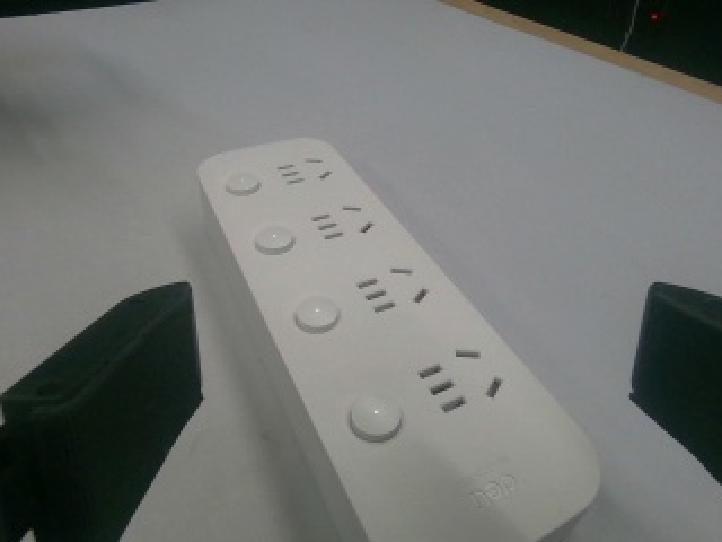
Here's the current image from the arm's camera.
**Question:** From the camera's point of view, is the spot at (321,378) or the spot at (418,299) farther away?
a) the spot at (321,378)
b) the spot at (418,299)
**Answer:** b

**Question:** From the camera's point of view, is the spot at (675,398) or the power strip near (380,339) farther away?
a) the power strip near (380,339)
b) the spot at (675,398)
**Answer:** a

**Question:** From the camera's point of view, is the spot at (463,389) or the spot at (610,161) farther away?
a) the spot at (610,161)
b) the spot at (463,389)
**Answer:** a

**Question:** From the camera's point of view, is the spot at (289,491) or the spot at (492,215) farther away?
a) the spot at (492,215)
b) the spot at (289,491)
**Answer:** a

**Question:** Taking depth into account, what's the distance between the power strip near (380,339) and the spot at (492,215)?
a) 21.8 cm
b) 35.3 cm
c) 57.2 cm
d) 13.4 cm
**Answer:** d

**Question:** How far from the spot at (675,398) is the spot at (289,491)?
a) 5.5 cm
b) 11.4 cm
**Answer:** b

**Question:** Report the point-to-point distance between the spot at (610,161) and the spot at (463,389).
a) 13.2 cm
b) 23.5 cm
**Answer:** b

